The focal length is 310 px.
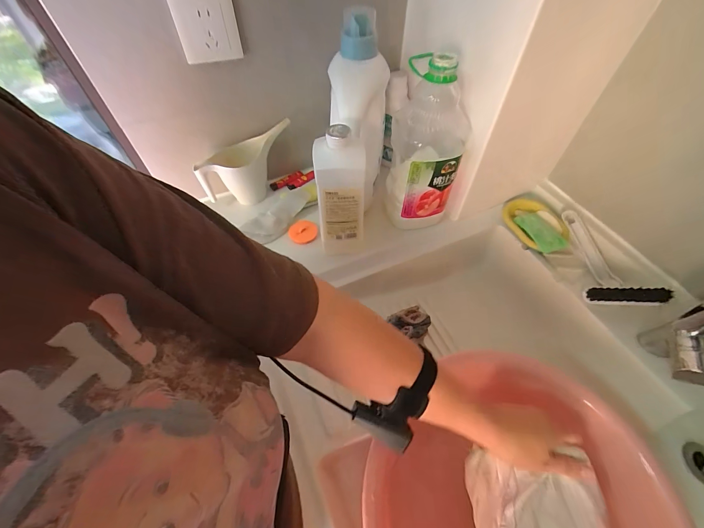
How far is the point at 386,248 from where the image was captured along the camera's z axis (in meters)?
0.626

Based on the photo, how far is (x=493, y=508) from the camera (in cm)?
38.2

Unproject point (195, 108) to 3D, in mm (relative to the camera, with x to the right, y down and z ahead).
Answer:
(-281, -280, 563)

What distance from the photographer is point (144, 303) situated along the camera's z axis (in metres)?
0.178

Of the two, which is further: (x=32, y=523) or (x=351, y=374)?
(x=351, y=374)

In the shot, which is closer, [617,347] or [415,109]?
[415,109]

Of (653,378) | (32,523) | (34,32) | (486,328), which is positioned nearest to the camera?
(32,523)

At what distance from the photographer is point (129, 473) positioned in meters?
0.149

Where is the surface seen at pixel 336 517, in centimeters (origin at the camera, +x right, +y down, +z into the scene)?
(-2.0, 33.4, 41.1)

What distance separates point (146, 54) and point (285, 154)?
1.211 ft

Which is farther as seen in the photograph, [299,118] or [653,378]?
[299,118]

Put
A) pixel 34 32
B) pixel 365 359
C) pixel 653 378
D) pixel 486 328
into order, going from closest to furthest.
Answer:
1. pixel 365 359
2. pixel 34 32
3. pixel 653 378
4. pixel 486 328

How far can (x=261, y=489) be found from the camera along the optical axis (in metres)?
0.208

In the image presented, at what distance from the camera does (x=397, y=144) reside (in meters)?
0.580

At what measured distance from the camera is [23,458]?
0.122 meters

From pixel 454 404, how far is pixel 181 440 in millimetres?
289

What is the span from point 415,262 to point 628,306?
366mm

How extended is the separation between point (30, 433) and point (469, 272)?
28.02 inches

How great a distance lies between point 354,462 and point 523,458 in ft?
0.842

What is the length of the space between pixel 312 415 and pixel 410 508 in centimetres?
21.5

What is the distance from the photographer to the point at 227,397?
0.211 metres

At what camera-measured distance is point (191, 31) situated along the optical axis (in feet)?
1.552

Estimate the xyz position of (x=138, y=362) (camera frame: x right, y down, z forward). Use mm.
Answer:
(-115, 53, 168)
